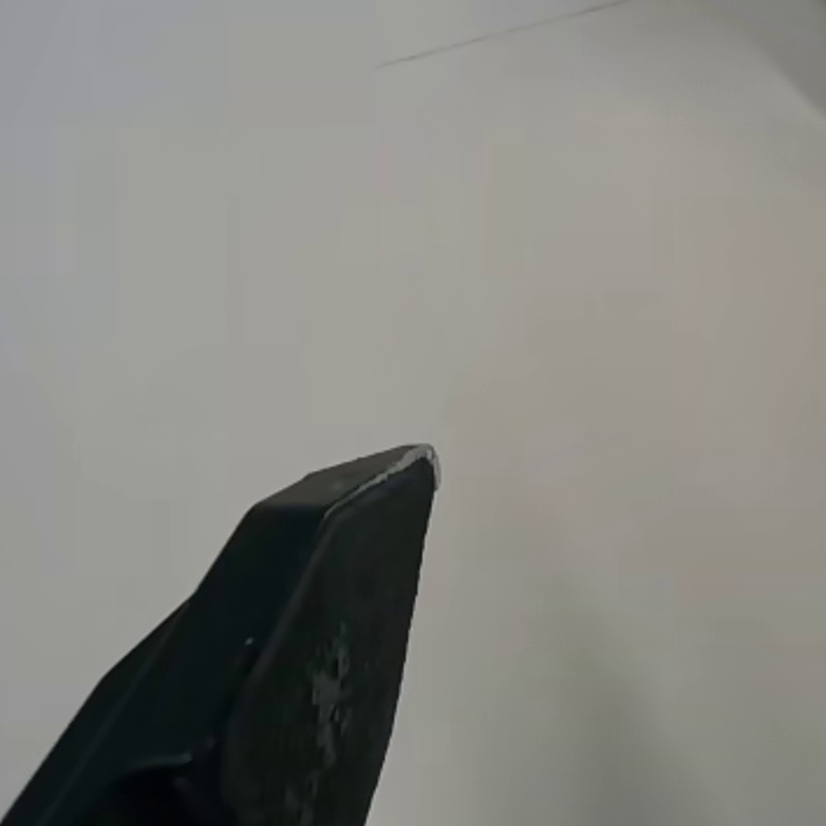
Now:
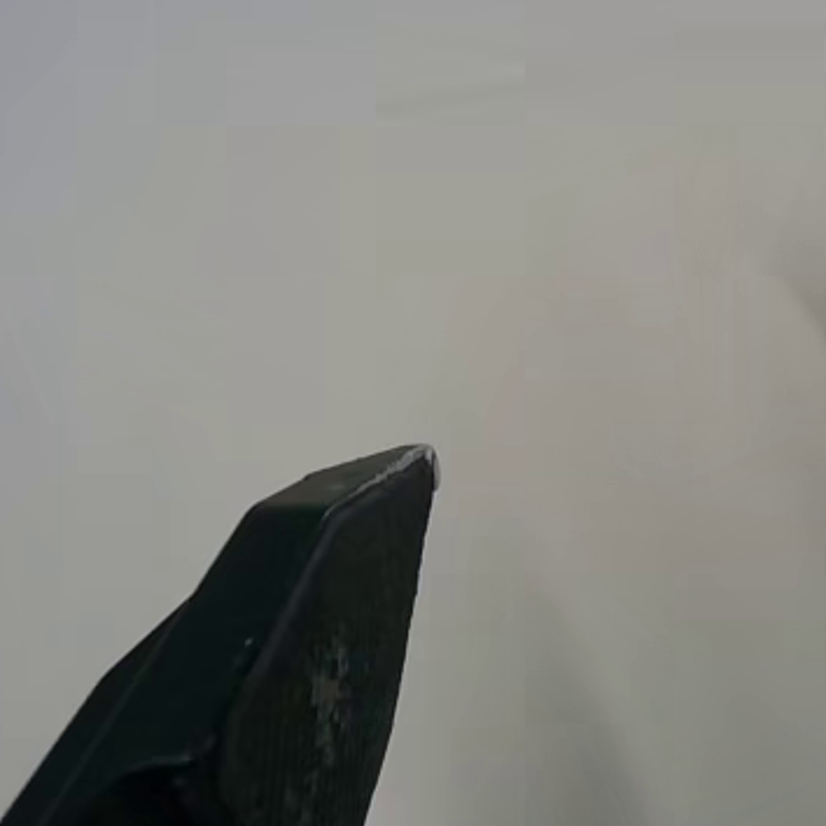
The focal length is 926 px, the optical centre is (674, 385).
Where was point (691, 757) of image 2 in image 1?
[811, 667]
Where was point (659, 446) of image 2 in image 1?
[743, 374]
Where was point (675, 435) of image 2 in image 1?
[758, 362]
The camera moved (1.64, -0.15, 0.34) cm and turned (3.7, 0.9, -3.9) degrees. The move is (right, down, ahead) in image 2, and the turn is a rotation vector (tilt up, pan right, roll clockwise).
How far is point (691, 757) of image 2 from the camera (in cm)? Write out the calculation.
Match in image 1: (811, 667)
Lens distortion: small
Without the rotation = (811, 667) rotated by (-3.7, -0.9, 3.9) degrees = (777, 741)
Parallax in x = 777 - 691 = 86 px
Pixels from centre = 777 - 674 = 103 px
Depth = (focal length * move right - pixels from centre * move ahead) / parallax = (926 * 1.64 - 103 * 0.34) / 86 = (1518.64 - 35.02) / 86 = 1483.62 / 86 = 17.3 cm
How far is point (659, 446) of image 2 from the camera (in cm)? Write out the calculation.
Match in image 1: (743, 374)
Lens distortion: small
Without the rotation = (743, 374) rotated by (-3.7, -0.9, 3.9) degrees = (727, 438)
Parallax in x = 727 - 659 = 68 px
Pixels from centre = 727 - 674 = 53 px
Depth = (focal length * move right - pixels from centre * move ahead) / parallax = (926 * 1.64 - 53 * 0.34) / 68 = (1518.64 - 18.02) / 68 = 1500.62 / 68 = 22.1 cm
